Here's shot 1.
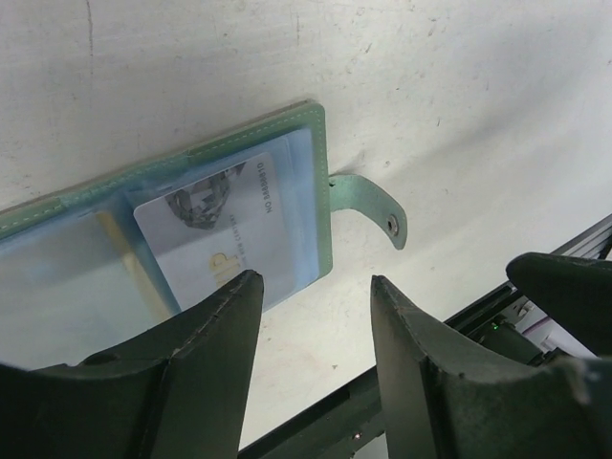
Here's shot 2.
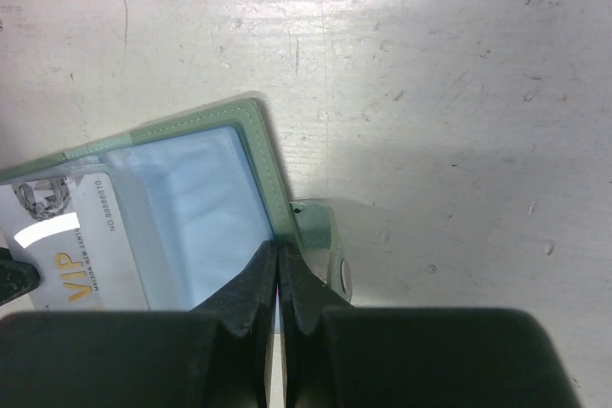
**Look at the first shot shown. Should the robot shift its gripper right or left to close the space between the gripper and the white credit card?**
left

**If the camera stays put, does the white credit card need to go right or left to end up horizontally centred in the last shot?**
right

